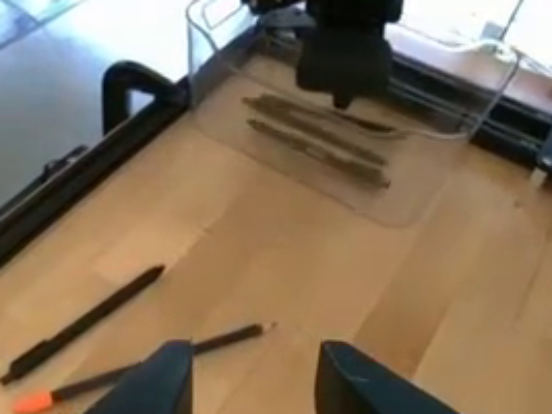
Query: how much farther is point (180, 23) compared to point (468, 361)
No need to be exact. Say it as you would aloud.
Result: Two hundred nine centimetres.
